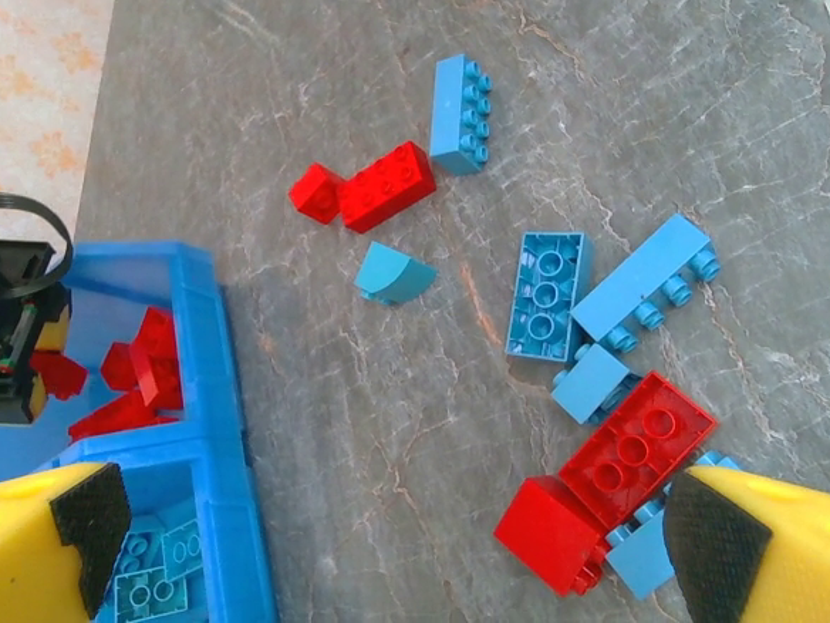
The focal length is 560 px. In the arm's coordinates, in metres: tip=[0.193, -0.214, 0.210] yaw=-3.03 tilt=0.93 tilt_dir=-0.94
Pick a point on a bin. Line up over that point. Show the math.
Bin: at (225, 366)
Spot straight below the gripper: (641, 472)
Gap right in the image ≈ -0.268 m
Gap up in the image ≈ 0.072 m
Image right, in the arm's axes = (cos(yaw), sin(yaw)) = (cos(-3.03), sin(-3.03)) = (-0.994, -0.111)
Image up, in the arm's axes = (-sin(yaw), cos(yaw)) = (0.111, -0.994)
Move = gap right × image right + gap up × image up = -0.268 × (-0.994, -0.111) + 0.072 × (0.111, -0.994) = (0.274, -0.042) m
New position = tip + move = (0.193, -0.214) + (0.274, -0.042) = (0.467, -0.256) m
Length of the move = √(0.274² + (-0.042)²) = 0.277 m
Lined up to begin with (within 0.02 m)? 0.277 ≥ 0.02, so no
